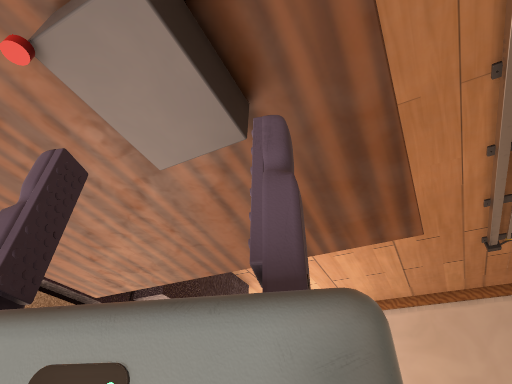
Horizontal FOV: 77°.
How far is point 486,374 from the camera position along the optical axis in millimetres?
2253

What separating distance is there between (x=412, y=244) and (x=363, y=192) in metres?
1.894

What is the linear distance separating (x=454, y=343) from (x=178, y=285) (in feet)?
6.907

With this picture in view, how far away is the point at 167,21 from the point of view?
0.190 metres

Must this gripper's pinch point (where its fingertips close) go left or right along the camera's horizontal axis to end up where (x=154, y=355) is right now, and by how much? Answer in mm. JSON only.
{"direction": "left", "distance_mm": 17}

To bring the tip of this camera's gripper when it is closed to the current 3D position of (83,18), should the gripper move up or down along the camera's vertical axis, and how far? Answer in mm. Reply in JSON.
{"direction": "up", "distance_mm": 79}

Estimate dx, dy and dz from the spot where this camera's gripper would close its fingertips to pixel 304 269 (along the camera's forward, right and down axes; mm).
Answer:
(-44, 11, 38)

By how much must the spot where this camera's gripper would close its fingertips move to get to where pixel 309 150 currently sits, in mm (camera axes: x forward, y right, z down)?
(210, 54, -21)

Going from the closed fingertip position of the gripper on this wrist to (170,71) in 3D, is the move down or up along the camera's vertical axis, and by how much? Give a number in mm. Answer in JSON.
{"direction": "up", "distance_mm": 58}

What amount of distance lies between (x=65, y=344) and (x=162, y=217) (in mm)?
386

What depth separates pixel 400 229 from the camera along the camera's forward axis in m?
0.440

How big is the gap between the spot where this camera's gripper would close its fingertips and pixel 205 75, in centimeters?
12.1

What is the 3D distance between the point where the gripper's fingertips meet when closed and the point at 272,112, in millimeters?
182

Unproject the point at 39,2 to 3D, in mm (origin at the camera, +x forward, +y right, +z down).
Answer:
(223, -149, -131)

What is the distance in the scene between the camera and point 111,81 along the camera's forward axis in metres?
0.219

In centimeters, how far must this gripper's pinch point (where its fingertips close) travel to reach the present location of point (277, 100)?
17.5

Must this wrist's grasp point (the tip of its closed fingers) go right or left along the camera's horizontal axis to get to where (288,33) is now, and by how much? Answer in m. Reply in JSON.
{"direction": "right", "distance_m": 0.024}

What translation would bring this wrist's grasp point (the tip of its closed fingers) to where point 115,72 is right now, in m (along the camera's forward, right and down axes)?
(0.097, -0.093, -0.058)

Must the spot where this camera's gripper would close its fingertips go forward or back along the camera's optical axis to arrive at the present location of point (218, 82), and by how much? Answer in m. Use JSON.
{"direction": "forward", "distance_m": 0.118}

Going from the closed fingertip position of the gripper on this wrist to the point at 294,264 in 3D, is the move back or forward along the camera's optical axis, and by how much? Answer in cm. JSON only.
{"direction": "back", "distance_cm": 4.3}
